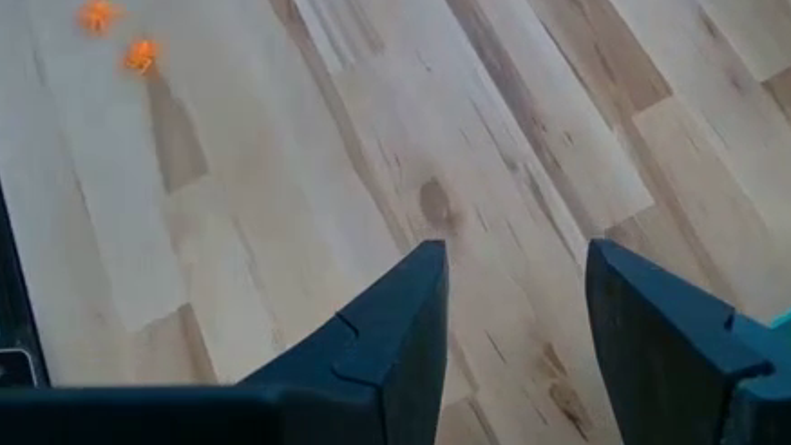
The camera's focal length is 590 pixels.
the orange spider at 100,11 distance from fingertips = 42.7cm
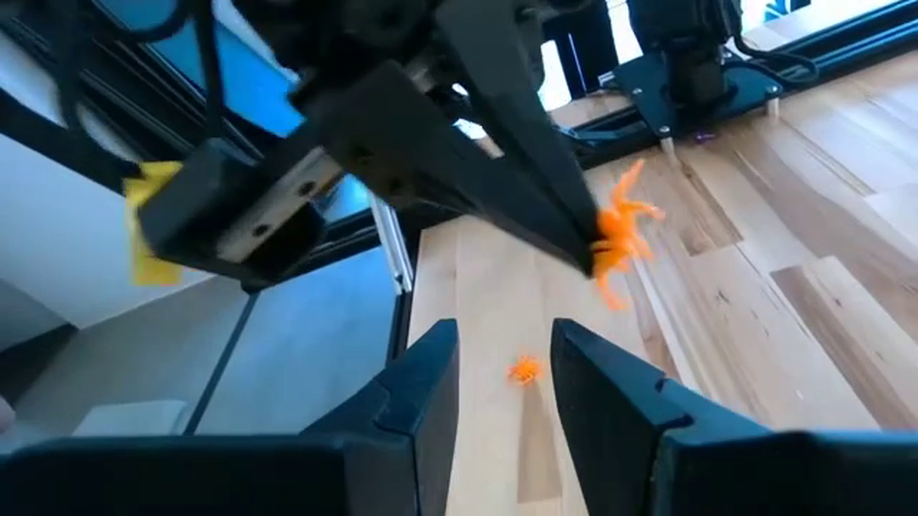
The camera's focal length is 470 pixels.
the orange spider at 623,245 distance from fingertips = 3.6cm
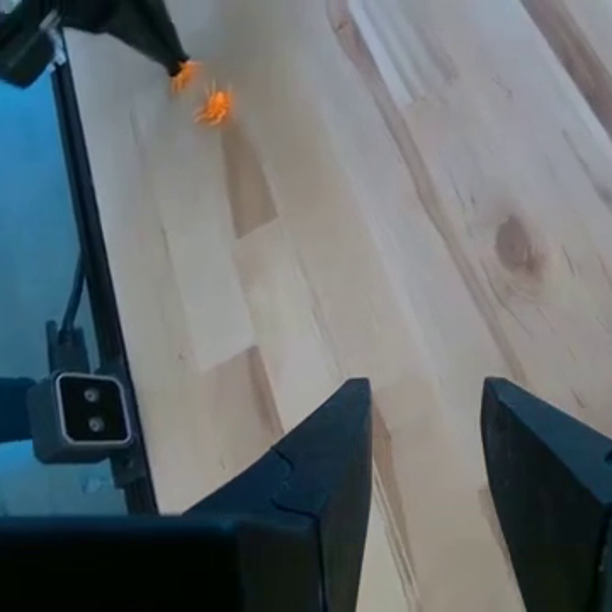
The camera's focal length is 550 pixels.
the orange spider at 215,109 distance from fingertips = 33.5cm
